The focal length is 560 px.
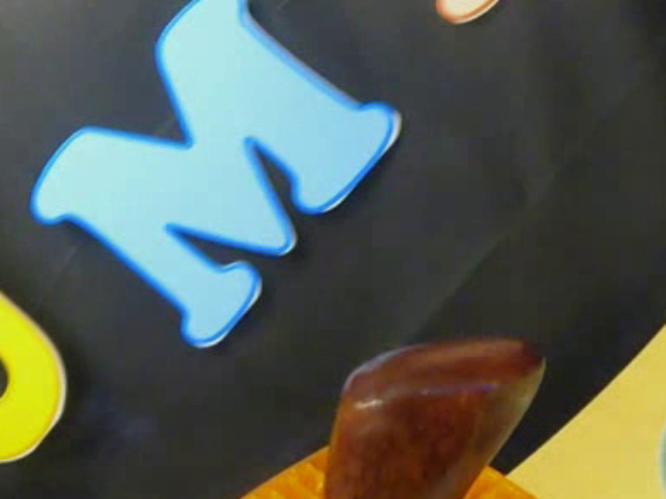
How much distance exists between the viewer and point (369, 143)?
574 mm

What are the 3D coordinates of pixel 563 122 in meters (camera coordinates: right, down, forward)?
(0.255, -0.158, 0.560)

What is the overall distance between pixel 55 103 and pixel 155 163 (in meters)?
0.154

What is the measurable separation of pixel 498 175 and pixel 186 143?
1.118 ft

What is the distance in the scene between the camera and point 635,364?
0.502 meters

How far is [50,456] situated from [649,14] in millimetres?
981

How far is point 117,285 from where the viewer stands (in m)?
0.592

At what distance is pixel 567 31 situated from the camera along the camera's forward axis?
545mm

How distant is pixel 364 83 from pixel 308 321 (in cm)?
29.8

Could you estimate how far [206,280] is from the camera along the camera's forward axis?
59.3 centimetres

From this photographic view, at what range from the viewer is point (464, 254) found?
58.4cm

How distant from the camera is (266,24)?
1.830ft

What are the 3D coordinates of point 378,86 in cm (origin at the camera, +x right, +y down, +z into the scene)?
(4.7, -19.7, 56.5)

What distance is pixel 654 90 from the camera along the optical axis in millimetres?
547

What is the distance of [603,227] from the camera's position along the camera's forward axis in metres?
0.573

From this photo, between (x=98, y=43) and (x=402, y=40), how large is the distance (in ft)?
1.146

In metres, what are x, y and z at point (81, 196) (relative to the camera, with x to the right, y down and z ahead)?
(-0.286, -0.064, 0.579)

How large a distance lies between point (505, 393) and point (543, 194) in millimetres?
552
